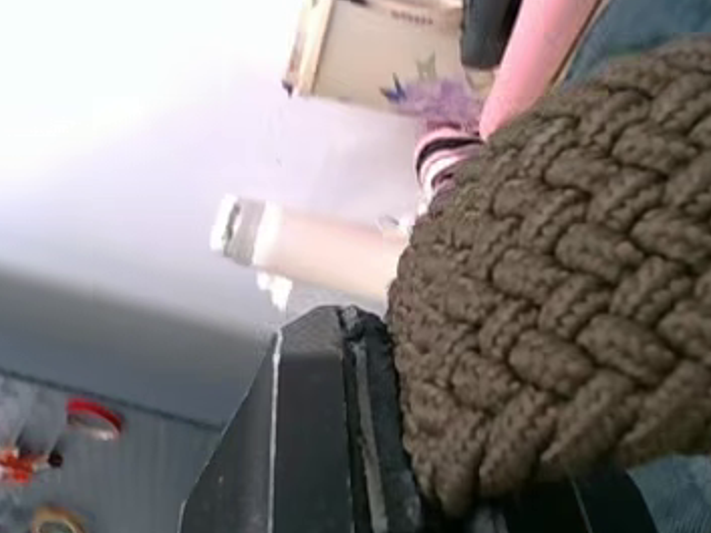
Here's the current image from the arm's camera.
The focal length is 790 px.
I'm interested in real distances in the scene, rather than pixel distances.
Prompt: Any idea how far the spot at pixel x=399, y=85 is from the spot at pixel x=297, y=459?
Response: about 69.8 cm

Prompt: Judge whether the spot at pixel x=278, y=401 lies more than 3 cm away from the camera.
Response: yes

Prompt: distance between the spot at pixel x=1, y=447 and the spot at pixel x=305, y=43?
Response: about 78.9 cm

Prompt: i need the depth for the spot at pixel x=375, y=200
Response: about 90.2 cm

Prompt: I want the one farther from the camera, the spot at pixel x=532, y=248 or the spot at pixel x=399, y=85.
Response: the spot at pixel x=399, y=85

